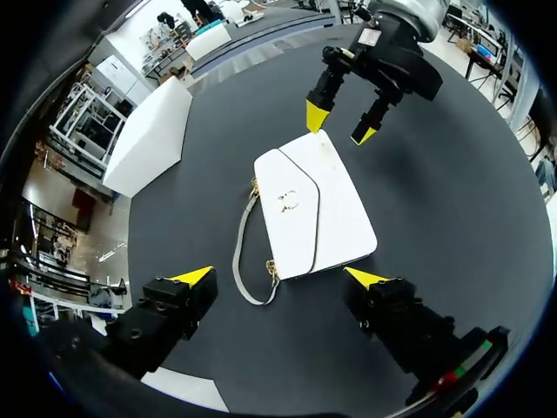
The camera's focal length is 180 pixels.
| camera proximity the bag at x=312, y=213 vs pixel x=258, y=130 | bag at x=312, y=213 |
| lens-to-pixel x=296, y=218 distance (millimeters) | 243 |
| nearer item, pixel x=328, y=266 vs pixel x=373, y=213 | pixel x=328, y=266 |
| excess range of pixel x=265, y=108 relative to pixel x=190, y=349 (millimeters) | 156 |
